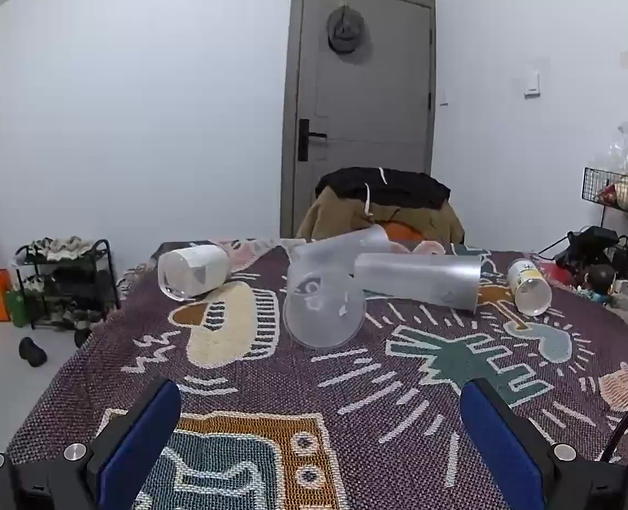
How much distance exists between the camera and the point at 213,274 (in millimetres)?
464

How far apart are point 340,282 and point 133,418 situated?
0.913 feet

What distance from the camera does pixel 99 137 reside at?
1.539m

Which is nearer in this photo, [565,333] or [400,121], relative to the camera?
[565,333]

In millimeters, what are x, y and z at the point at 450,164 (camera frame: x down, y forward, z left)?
(-510, 1702, -749)

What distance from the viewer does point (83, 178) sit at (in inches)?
62.31

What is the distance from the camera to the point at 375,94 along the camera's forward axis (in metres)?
1.744

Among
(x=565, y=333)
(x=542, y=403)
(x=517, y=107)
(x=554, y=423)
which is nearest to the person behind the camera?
(x=554, y=423)

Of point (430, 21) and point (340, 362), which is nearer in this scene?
point (340, 362)

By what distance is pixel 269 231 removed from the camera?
187.9 cm

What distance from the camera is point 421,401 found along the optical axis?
0.270 meters

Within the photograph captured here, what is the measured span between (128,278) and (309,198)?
55.38 inches

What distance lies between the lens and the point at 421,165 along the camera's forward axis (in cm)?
191.8

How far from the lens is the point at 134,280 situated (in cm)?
53.2

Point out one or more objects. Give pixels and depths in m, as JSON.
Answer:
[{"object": "grey door", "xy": [364, 94], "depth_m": 1.735}, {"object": "jacket", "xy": [380, 209], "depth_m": 1.226}, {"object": "patterned tablecloth", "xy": [370, 394], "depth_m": 0.280}, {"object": "shoe rack", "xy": [65, 280], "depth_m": 1.531}, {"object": "yellow-labelled cup", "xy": [528, 285], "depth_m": 0.429}, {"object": "white-labelled cup", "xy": [193, 270], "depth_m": 0.424}]

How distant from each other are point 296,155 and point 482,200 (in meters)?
0.994

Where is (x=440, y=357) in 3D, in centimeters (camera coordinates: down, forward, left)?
(11.1, 33.7, -14.0)

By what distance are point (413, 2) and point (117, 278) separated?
2.477 m
